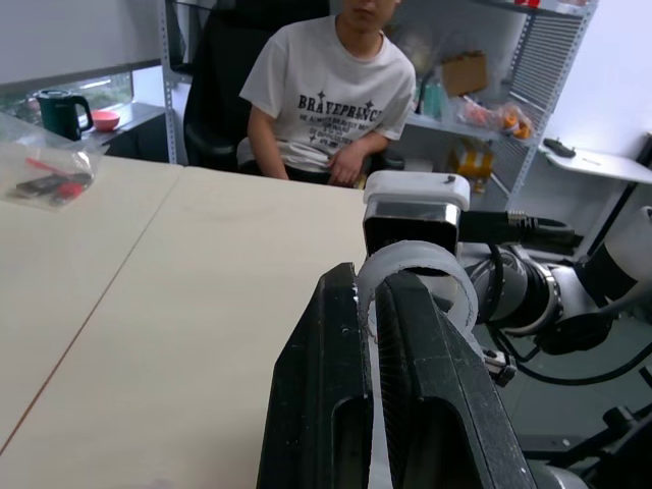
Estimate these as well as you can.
Say whether the person @ (337, 91) is located less than 200 cm from the camera that shot this. Not visible? Then just say "unknown". -> yes
How far is the spot at (510, 116) to the spot at (528, 242), in centimetres? -> Looks like 162.8 cm.
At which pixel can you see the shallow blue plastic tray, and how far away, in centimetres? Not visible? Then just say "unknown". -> unknown
